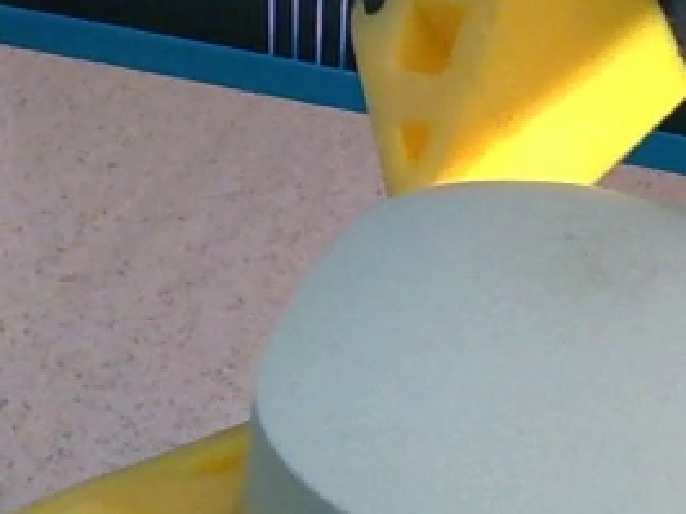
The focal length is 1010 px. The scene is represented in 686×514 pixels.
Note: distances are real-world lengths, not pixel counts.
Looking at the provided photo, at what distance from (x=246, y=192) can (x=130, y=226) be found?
0.066m

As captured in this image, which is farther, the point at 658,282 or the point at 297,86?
the point at 297,86

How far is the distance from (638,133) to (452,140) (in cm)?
4.3

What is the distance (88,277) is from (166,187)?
84mm

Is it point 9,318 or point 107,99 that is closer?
point 9,318

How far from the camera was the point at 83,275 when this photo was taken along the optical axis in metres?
0.536

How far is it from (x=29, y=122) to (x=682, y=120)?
424 millimetres

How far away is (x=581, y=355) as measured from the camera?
6.3 centimetres

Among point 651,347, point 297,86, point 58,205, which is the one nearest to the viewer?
point 651,347

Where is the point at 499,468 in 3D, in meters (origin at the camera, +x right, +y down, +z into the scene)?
(0.009, 0.011, 0.056)

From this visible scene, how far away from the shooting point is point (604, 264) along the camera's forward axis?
7.0 centimetres

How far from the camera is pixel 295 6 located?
0.723m

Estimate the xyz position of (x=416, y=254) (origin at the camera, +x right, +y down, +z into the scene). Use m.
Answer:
(0.005, 0.000, 0.073)

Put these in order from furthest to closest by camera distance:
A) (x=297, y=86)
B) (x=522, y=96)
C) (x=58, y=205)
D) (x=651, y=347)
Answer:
1. (x=297, y=86)
2. (x=58, y=205)
3. (x=522, y=96)
4. (x=651, y=347)

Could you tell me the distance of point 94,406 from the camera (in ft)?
1.533

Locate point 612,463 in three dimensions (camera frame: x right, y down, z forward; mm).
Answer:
(15, 11, 55)

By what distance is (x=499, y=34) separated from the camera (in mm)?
121

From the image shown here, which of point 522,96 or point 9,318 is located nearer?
point 522,96

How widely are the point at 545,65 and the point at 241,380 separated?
0.366m

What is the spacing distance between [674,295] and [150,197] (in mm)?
541

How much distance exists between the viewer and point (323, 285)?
0.238 ft

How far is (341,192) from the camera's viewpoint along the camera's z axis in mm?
597

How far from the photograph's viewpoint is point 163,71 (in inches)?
30.60
